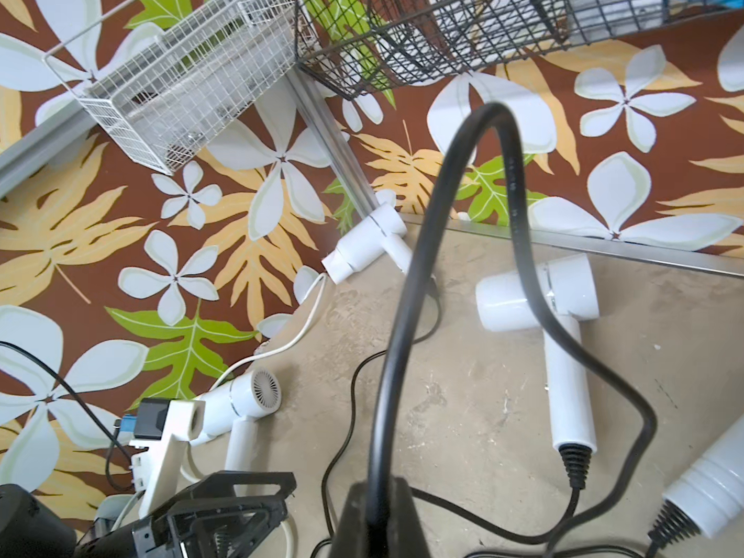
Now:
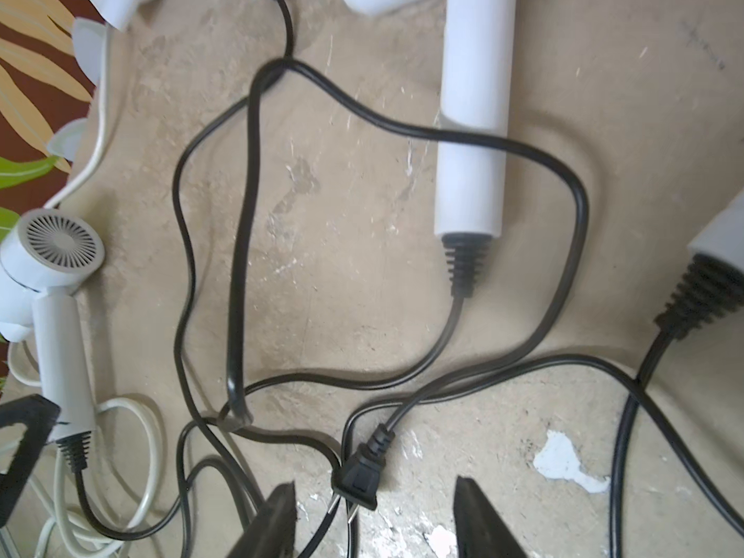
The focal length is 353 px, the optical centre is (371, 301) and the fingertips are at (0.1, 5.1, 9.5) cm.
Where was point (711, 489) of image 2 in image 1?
out of view
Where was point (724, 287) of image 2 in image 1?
[681, 522]
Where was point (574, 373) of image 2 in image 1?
out of view
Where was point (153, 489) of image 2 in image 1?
out of view
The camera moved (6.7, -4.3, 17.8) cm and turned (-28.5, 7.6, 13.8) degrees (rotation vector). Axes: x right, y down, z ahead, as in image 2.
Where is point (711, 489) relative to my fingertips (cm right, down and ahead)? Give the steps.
Same point in image 1: out of view, so can't triangulate
Depth ≈ 13.5 cm
Right of the camera ≈ 13.1 cm
Down from the camera ≈ 6.7 cm
From the fingertips = (right, down, depth) − fingertips = (13.1, 6.7, 13.5) − (0.1, 5.1, 9.5) = (13.0, 1.6, 4.0) cm
Between the fingers? no
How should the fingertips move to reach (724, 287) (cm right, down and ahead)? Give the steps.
Same point in image 1: (681, 522)
Lens distortion: small
With the camera's turn undone = (681, 522) rotated by (28.5, -7.6, -13.8) degrees = (595, 258)
Parallax in x = 595 − 724 = -129 px
Pixels from centre = 595 − 371 = 224 px
Depth = (focal length × move right − pixels from centre × move ahead) ÷ parallax = (353 × 6.7 − 224 × 17.8) ÷ (-129) = (2365.1 − 3987.2) ÷ (-129) = -1622.1 ÷ (-129) = 12.6 cm
Right of the camera = (x − centre x) × depth ÷ focal length = (724 − 371) × 12.6 ÷ 353 = 12.6 cm
Down from the camera = (y − centre y) × depth ÷ focal length = (287 − 301) × 12.6 ÷ 353 = -0.5 cm
From the fingertips = (right, down, depth) − fingertips = (12.6, -0.5, 12.6) − (0.1, 5.1, 9.5) = (12.5, -5.6, 3.1) cm
Between the fingers? no
